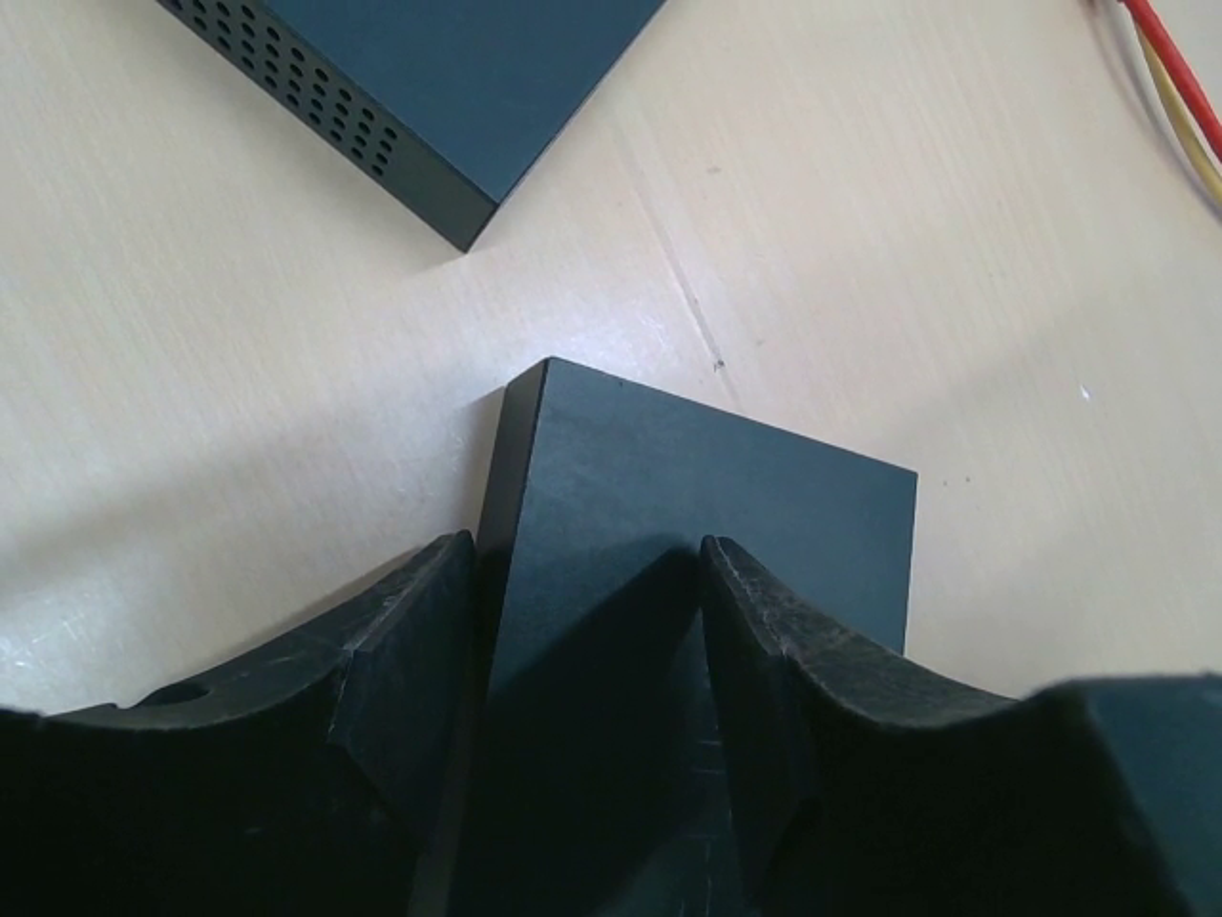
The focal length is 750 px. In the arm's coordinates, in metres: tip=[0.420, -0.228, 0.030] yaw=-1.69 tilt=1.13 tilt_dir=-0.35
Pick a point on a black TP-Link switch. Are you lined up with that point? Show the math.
Black TP-Link switch: at (443, 96)
Spot straight below the gripper: (587, 550)
Error right in the image ≈ -0.035 m
Error up in the image ≈ 0.082 m
Image right, in the arm's axes = (cos(yaw), sin(yaw)) = (cos(-1.69), sin(-1.69)) = (-0.119, -0.993)
Image up, in the arm's axes = (-sin(yaw), cos(yaw)) = (0.993, -0.119)
Move = error right × image right + error up × image up = -0.035 × (-0.119, -0.993) + 0.082 × (0.993, -0.119) = (0.086, 0.025) m
New position = tip + move = (0.420, -0.228) + (0.086, 0.025) = (0.506, -0.203) m
Length of the move = √(0.086² + 0.025²) = 0.090 m
Lined up (within 0.02 m)? 0.090 ≥ 0.02, so no
